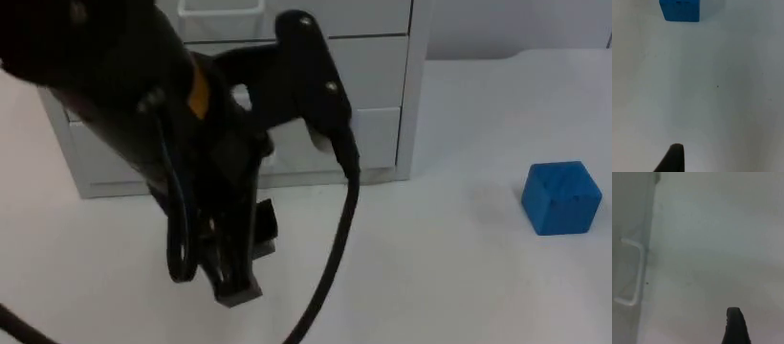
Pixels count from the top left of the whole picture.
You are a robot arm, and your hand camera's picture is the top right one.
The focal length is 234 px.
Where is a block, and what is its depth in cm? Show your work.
Position in the image: (680, 8)
Edges: (661, 9), (699, 9)
Apparent span = 699 - 661 = 38 px
True span ≈ 5.0 cm
Depth = focal length · true span / apparent span = 234 · 5.0 / 38 = 30.8 cm
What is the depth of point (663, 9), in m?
0.307
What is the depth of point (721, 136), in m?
0.318
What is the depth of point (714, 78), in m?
0.330
